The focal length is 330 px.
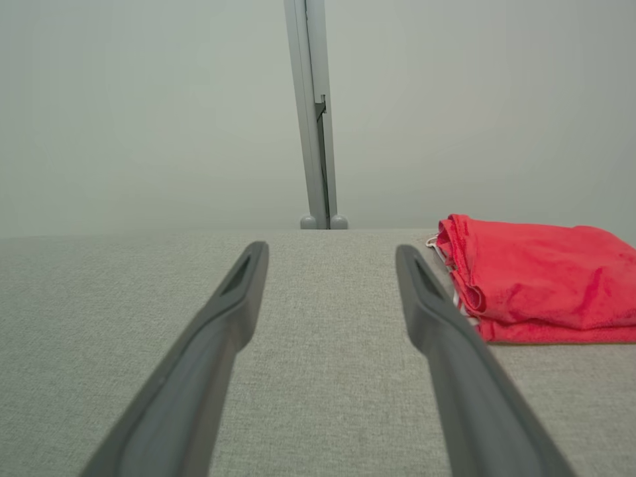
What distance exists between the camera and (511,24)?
500 millimetres

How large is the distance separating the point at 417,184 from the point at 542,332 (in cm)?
46.9

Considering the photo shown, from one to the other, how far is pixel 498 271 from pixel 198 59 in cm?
63.7

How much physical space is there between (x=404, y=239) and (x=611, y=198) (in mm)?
531

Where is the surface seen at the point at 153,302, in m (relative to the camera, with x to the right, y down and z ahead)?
(-0.164, 0.064, 0.330)

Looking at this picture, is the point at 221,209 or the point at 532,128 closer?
the point at 532,128

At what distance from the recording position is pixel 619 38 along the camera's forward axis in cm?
47.8

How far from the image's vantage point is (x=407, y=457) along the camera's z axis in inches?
7.32

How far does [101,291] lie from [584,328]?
1.507 feet

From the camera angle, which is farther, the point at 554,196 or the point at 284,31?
the point at 554,196

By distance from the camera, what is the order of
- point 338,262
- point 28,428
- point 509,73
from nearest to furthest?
point 28,428
point 338,262
point 509,73

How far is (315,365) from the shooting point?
0.805 ft

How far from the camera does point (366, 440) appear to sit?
19.6cm

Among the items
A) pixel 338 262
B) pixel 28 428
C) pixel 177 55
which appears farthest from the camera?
pixel 177 55

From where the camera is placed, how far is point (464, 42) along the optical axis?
52.6 centimetres

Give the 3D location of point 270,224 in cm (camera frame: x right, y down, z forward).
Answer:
(-11.2, -3.3, 77.5)

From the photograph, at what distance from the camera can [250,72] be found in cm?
61.5

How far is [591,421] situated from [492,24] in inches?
22.79

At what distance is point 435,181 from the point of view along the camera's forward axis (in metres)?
0.659

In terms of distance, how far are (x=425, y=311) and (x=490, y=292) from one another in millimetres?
197

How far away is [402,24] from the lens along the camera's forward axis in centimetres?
53.1

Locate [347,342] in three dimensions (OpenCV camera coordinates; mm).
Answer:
(24, 84, 261)

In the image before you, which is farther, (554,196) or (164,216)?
(164,216)
